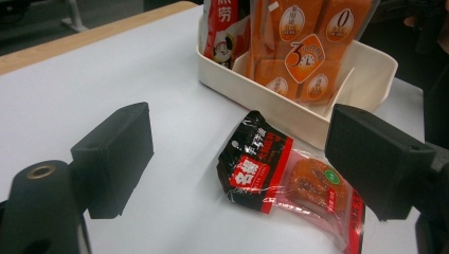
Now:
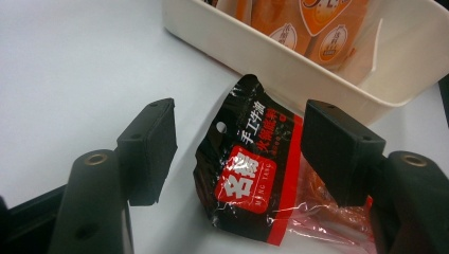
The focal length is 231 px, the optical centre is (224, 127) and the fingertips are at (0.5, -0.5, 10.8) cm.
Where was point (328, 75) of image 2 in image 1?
[306, 111]
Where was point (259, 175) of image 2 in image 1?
[258, 172]
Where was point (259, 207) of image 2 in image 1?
[255, 190]
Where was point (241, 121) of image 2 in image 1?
[249, 140]
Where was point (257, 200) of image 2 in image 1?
[255, 186]
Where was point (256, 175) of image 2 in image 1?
[256, 172]
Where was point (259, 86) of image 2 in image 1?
[262, 118]
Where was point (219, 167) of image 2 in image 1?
[232, 167]
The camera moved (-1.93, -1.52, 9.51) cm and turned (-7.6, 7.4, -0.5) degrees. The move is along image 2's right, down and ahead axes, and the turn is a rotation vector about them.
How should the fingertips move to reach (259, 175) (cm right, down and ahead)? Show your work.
Same point in image 1: (258, 172)
Lens distortion: small
With the camera's turn undone = (258, 172) rotated by (7.6, -7.4, 0.5) degrees = (227, 141)
Parallax in y = 141 - 175 = -34 px
Pixels from centre = 141 - 127 = 14 px
Depth = (focal length * move down - pixels from centre * move ahead) / parallax = (231 * (-1.52) - 14 * 9.51) / (-34) = (-351.12 - 133.14) / (-34) = -484.26 / (-34) = 14.2 cm
Right of the camera = (x - centre x) * depth / focal length = (259 - 224) * 14.2 / 231 = 2.2 cm
Down from the camera = (y - centre y) * depth / focal length = (175 - 127) * 14.2 / 231 = 3.0 cm
Offset = (right, down, depth) - fingertips = (2.2, 3.0, 14.2) - (0.5, -0.5, 10.8) = (1.7, 3.5, 3.4) cm
Between the fingers? no
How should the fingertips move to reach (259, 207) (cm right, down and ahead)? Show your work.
Same point in image 1: (255, 190)
Lens distortion: small
With the camera's turn undone = (255, 190) rotated by (7.6, -7.4, 0.5) degrees = (224, 158)
Parallax in y = 158 - 207 = -49 px
Pixels from centre = 158 - 127 = 31 px
Depth = (focal length * move down - pixels from centre * move ahead) / parallax = (231 * (-1.52) - 31 * 9.51) / (-49) = (-351.12 - 294.81) / (-49) = -645.93 / (-49) = 13.2 cm
Right of the camera = (x - centre x) * depth / focal length = (259 - 224) * 13.2 / 231 = 2.0 cm
Down from the camera = (y - centre y) * depth / focal length = (207 - 127) * 13.2 / 231 = 4.6 cm
Offset = (right, down, depth) - fingertips = (2.0, 4.6, 13.2) - (0.5, -0.5, 10.8) = (1.5, 5.1, 2.4) cm
Between the fingers? no
